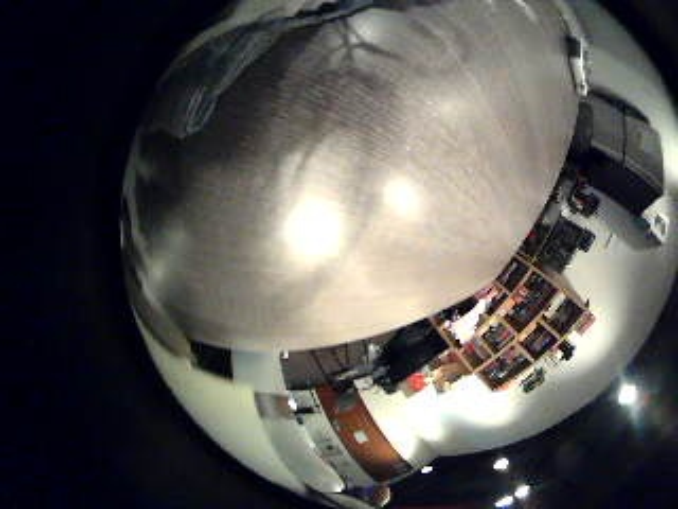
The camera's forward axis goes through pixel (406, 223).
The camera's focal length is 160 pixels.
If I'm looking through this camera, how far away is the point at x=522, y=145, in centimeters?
16.0 cm
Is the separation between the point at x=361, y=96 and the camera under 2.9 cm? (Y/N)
N
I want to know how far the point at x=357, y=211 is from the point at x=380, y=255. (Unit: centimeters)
4.5 cm
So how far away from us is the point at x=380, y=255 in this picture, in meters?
0.125 m
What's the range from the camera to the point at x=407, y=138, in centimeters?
8.9 cm
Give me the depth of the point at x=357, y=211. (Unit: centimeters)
9.5 cm
